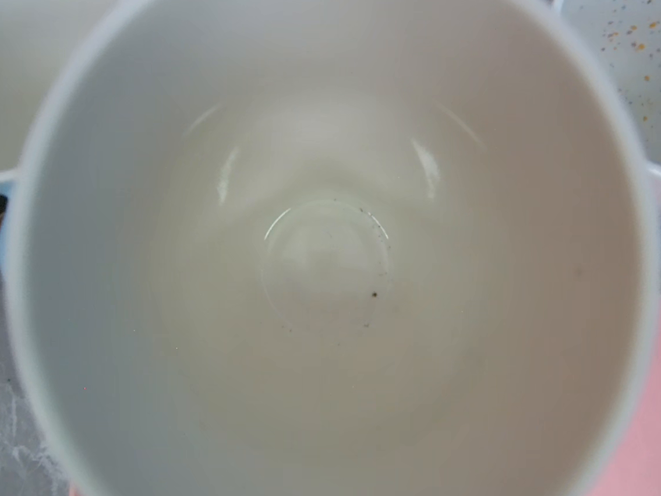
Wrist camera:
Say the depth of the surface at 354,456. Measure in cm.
About 8 centimetres.
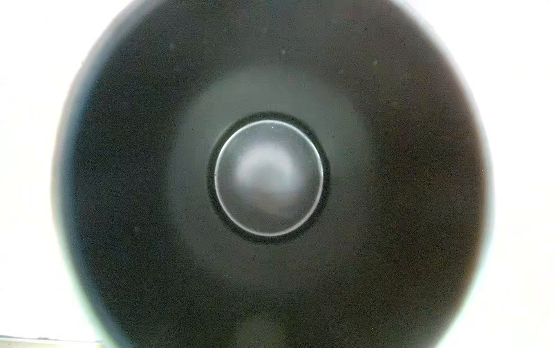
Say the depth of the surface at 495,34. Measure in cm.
About 15 centimetres.
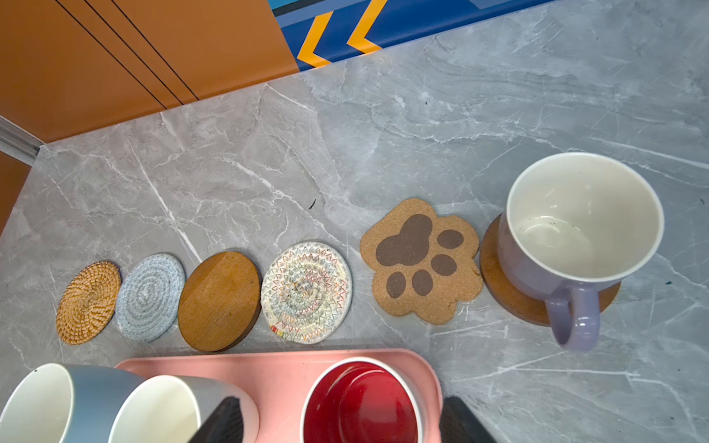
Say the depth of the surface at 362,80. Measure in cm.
About 45 centimetres.
